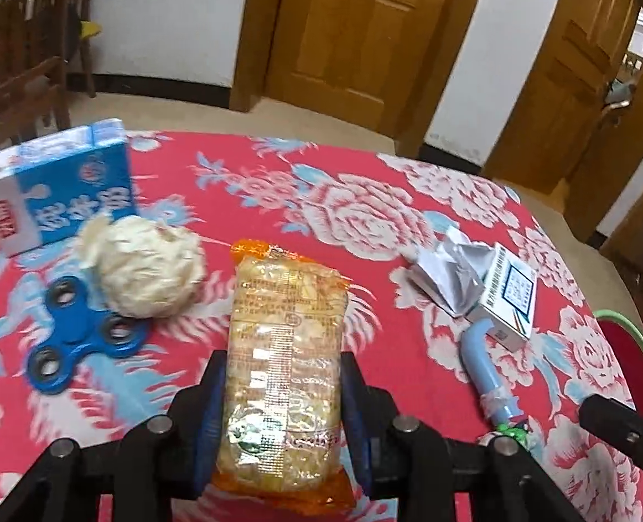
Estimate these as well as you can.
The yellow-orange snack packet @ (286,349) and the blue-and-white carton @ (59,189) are 0.173m apart.
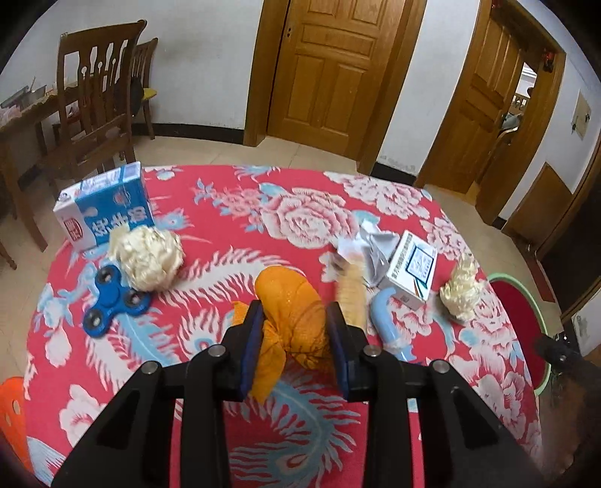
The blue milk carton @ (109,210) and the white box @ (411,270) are 0.311m apart.
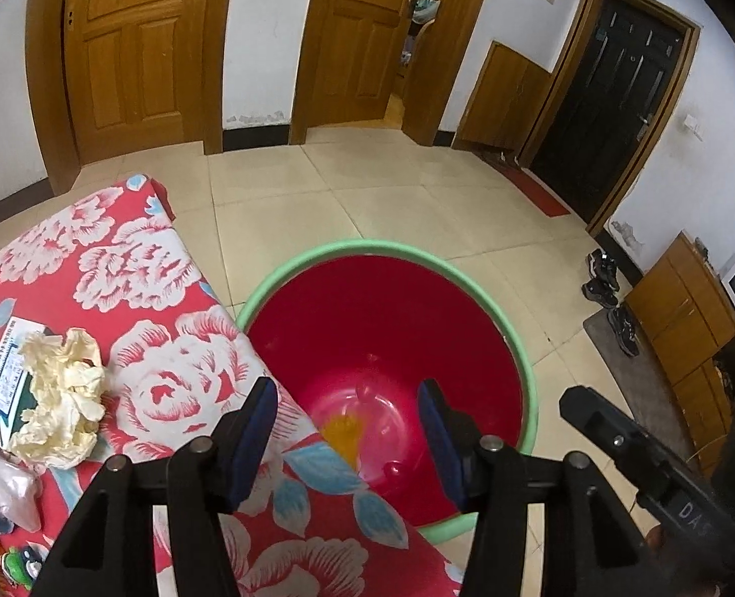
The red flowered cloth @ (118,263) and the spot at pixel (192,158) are 1.430m apart.
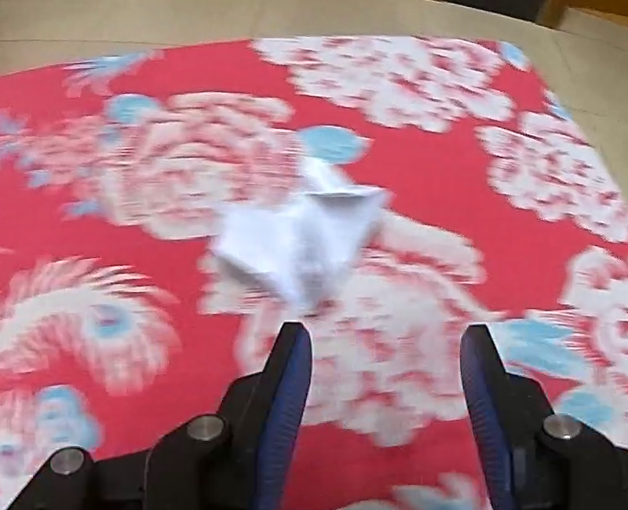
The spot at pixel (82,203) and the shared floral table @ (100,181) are 0.016m apart.
